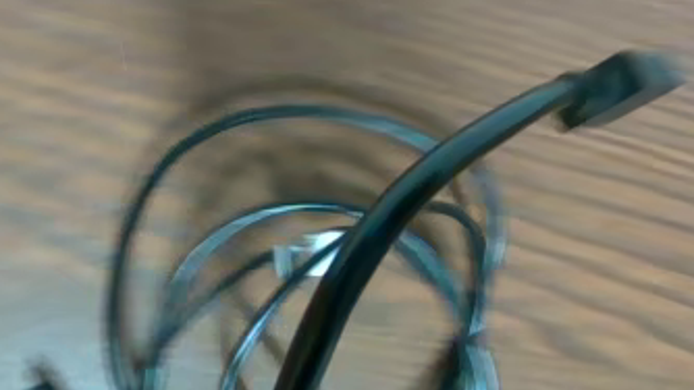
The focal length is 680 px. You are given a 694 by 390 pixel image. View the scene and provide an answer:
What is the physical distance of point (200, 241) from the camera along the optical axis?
0.802 ft

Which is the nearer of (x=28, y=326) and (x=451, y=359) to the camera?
(x=28, y=326)

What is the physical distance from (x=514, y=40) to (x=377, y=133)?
6.8cm

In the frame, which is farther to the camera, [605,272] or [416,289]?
[605,272]

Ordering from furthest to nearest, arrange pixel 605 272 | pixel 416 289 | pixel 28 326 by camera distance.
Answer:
1. pixel 605 272
2. pixel 416 289
3. pixel 28 326

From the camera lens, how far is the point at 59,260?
0.758 ft

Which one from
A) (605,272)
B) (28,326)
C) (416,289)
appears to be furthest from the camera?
(605,272)

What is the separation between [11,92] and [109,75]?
0.116 ft

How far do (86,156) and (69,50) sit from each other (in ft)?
0.128

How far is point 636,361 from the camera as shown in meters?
0.286

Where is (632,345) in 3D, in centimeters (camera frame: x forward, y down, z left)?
(28.6, 6.2, -11.5)

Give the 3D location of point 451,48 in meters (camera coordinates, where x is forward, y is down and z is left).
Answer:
(0.276, -0.057, -0.040)

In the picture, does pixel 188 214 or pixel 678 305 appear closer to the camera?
pixel 188 214

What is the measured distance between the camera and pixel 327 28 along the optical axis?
264 millimetres

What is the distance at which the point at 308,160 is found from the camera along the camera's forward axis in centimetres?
25.8

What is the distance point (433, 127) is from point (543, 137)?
0.151 feet

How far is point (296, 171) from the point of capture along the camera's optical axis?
256 millimetres

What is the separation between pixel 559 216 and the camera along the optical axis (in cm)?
28.2

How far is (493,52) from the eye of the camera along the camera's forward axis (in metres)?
0.281

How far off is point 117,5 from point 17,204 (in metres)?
0.081

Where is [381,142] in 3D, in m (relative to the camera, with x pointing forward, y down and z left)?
(0.266, -0.020, -0.012)

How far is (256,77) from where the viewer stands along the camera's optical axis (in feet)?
0.837

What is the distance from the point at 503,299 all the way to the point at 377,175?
71 millimetres
